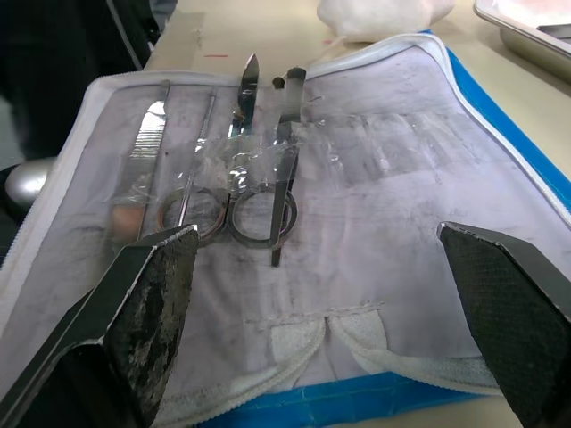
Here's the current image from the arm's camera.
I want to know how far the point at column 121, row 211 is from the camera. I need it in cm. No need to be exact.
Roughly 11cm from the viewpoint.
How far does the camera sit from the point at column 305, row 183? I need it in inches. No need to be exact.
It's 5in away.
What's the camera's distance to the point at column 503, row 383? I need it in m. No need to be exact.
0.07m from the camera.
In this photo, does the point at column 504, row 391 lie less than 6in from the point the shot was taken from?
Yes.
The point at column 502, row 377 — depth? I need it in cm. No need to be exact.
It's roughly 7cm from the lens.
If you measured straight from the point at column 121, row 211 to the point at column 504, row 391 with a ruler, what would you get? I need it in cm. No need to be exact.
Close to 11cm.
